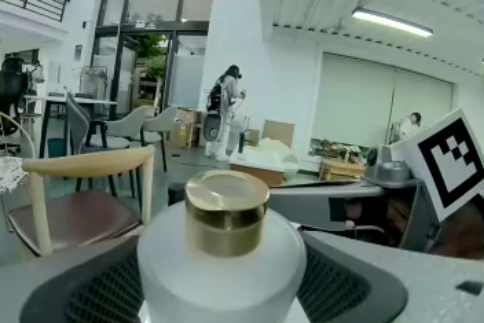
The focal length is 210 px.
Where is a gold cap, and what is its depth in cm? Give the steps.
Position in the image: (226, 202)
Edge pixels: (187, 213), (264, 213)
Size in the image = 264 - 187 = 77 px
Physical size ≈ 2.4 cm
Depth = focal length · physical size / size in the image = 210 · 2.4 / 77 = 6.5 cm
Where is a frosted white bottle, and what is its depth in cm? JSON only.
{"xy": [222, 263], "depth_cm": 6.2}
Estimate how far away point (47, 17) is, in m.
3.75
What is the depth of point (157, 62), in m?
4.65
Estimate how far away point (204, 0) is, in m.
4.19
